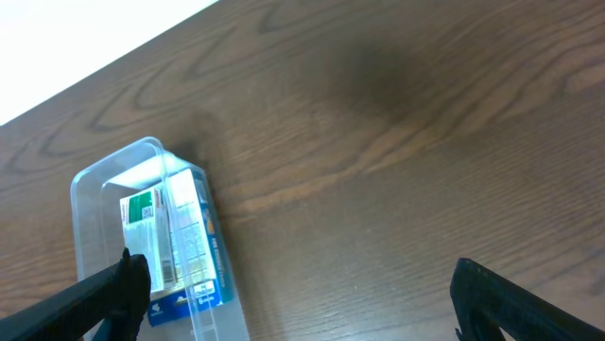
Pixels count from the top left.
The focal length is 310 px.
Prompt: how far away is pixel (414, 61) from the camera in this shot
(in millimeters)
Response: Estimated at 367 millimeters.

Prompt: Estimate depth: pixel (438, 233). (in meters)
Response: 0.319 meters.

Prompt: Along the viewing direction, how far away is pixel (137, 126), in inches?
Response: Close to 18.9 inches.

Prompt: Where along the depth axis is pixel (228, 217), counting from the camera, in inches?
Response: Maybe 15.7 inches.

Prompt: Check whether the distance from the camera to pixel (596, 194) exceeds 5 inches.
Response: Yes.

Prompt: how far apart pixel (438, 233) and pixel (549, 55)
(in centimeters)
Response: Around 22.4 centimeters, point to point.

